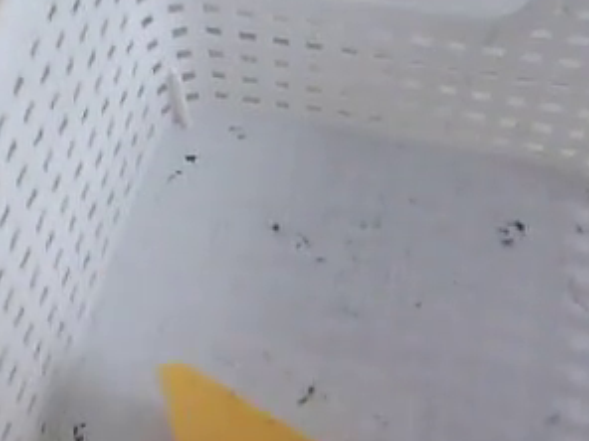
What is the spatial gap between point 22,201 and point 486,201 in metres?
0.123

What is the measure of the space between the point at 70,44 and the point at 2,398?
0.244ft

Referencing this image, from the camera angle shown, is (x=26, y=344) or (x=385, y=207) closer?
(x=26, y=344)

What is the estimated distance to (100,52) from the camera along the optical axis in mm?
221

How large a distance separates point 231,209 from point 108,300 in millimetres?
40

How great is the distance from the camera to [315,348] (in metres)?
0.238

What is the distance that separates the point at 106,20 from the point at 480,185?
0.106 metres

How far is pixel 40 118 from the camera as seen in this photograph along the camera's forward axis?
19.6 centimetres

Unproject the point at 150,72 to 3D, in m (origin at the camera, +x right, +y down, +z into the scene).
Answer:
(-0.037, -0.038, 0.255)

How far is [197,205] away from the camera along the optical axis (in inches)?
10.21

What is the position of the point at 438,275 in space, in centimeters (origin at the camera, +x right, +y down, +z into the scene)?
(3.7, 1.4, 24.8)

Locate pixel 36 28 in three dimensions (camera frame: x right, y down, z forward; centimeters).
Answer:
(-4.9, -3.6, 18.8)

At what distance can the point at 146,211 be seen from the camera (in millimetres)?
258

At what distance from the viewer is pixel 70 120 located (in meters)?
0.211

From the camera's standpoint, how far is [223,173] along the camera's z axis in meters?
0.265

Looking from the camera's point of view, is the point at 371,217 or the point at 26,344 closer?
the point at 26,344

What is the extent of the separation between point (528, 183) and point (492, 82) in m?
0.032

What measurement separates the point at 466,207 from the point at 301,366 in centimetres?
6.3

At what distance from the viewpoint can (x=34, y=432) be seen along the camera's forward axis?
0.729 feet

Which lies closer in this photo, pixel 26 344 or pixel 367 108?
pixel 26 344

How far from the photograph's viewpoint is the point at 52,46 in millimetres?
196
